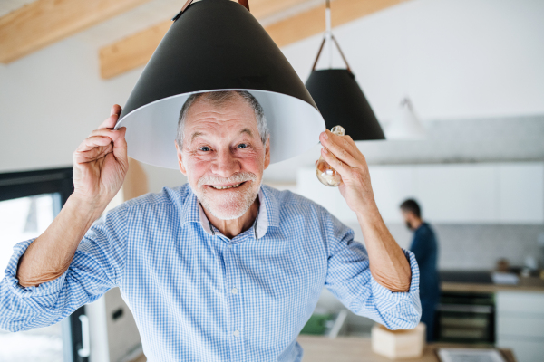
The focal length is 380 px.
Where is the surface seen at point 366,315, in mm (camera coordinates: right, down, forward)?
(281, 400, 1124)

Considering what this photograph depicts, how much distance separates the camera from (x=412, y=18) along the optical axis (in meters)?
4.20

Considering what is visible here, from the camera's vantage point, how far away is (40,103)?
2.26 m

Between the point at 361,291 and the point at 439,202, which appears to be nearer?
the point at 361,291

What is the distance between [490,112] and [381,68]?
4.25 feet

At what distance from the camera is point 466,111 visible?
14.0ft

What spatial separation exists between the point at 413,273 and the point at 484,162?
418cm

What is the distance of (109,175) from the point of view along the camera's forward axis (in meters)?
0.91

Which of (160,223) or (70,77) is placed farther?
(70,77)

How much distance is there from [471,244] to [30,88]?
4.75m

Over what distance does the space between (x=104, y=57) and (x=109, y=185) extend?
2.30 meters

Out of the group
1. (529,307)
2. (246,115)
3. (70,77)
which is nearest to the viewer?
(246,115)

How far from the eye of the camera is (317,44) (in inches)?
172

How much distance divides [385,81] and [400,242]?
2078 mm

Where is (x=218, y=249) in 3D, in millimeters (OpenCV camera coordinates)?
(-160, 206, 1142)

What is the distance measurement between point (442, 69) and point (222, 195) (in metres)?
4.02

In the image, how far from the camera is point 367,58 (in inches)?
170

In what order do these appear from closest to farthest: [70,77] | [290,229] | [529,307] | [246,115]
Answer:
[246,115] → [290,229] → [70,77] → [529,307]

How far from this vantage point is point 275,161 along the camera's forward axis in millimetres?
1212

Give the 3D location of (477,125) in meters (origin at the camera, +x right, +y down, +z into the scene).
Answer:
(2.48, -0.67, 4.56)

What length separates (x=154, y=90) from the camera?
0.58 meters

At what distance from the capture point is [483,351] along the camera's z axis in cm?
251

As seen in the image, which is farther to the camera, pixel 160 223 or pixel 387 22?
pixel 387 22
